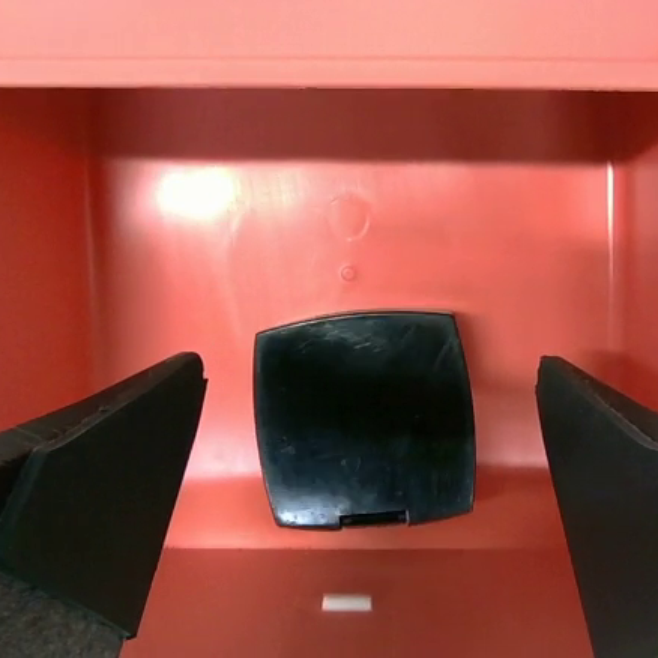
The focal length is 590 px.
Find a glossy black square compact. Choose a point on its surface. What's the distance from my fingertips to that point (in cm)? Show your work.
Where the fingertips would meet: pixel (367, 368), depth ~ 14.9 cm
Glossy black square compact: pixel (365, 418), depth ~ 17.9 cm
Forward = object depth - fingertip depth = 17.9 - 14.9 = 3.0 cm
Right of the fingertips ~ -0.2 cm
Down from the fingertips ~ 1.9 cm
Straight-line distance = sqrt(forward**2 + right**2 + down**2) = sqrt(3.0**2 + (-0.2)**2 + 1.9**2) = 3.6 cm
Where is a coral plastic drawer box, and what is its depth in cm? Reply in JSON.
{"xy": [349, 27], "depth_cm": 12.6}
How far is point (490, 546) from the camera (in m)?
0.20
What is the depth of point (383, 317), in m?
0.18
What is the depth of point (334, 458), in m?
0.18
